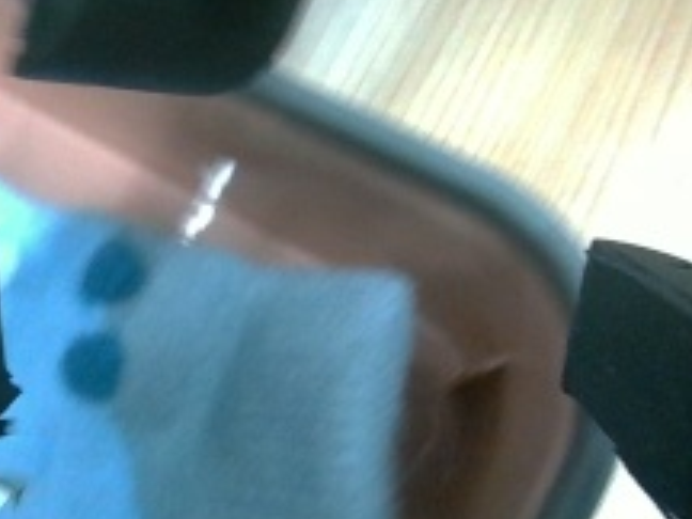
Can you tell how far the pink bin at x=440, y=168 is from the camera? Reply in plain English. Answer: I'd estimate 12.3 centimetres.
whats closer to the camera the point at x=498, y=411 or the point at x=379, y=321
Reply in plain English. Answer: Closer: the point at x=379, y=321
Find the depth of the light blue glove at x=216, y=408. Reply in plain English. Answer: Roughly 13.0 centimetres.
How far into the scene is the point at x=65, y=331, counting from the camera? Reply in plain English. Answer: It's 13.2 centimetres away.
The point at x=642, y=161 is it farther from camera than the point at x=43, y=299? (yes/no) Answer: Yes.
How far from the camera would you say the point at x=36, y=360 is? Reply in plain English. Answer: 13.0 centimetres or so.
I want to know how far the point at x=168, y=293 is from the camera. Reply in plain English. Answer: The depth is 13.6 centimetres.
